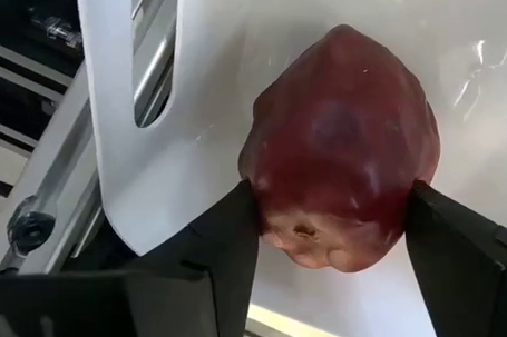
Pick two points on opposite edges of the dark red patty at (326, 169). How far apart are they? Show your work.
True size ≈ 6.4 cm
Edges: (272, 244), (403, 65)
Size in pixels = sqrt((403 - 272)^2 + (244 - 65)^2) = 222 px
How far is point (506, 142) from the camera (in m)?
0.14
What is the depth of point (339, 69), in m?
0.10
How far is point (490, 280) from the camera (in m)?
0.06
